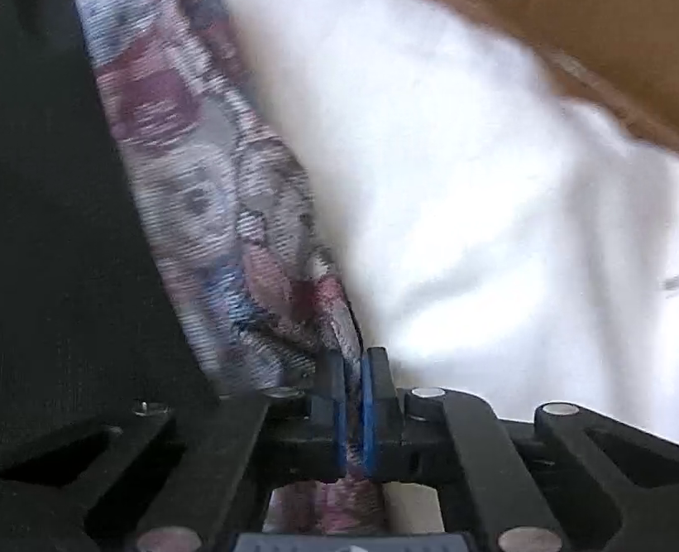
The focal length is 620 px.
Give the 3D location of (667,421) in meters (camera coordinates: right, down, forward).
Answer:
(0.099, 0.046, 0.165)

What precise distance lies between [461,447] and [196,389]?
8.9cm

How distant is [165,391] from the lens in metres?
0.154

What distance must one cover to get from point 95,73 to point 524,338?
146 millimetres

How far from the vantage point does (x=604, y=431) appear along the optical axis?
0.084 meters

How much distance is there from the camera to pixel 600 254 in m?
0.174

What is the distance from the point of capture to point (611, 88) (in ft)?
0.716

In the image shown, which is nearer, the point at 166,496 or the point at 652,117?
the point at 166,496

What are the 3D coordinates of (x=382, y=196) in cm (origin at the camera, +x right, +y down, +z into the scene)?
(1.2, -2.2, 17.4)

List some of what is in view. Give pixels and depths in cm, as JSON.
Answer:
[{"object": "patterned cloth", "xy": [230, 172], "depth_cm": 15.6}, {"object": "white sheet", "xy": [486, 197], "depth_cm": 17.3}]

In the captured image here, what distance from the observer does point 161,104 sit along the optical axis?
6.42 inches

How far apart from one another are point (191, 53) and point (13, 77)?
0.062 metres

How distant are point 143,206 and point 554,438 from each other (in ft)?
0.384

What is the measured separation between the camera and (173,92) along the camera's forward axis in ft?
0.538

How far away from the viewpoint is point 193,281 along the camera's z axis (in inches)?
5.89

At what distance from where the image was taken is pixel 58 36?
0.562 ft

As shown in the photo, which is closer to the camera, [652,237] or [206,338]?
[206,338]
